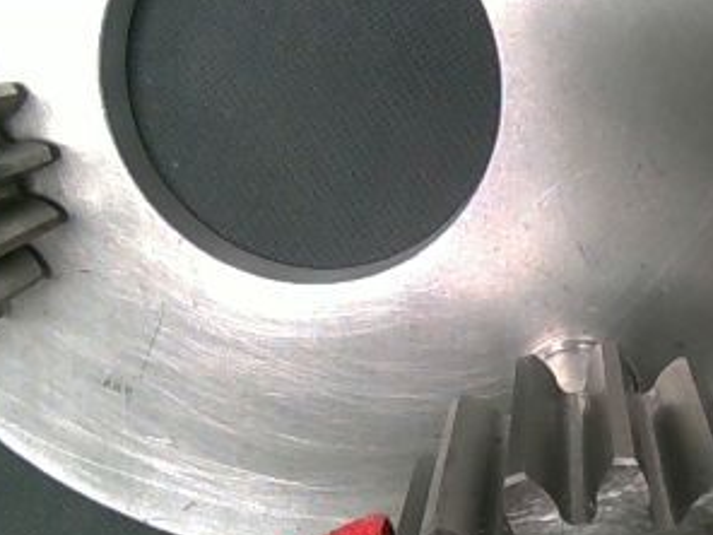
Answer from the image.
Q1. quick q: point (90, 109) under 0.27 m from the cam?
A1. yes

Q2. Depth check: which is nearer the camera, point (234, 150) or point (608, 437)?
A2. point (608, 437)

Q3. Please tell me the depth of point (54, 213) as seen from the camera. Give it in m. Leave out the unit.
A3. 0.125

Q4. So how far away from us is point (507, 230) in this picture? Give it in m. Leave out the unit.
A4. 0.119

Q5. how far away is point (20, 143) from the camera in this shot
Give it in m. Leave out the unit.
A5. 0.123

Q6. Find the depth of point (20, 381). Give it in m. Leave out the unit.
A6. 0.138

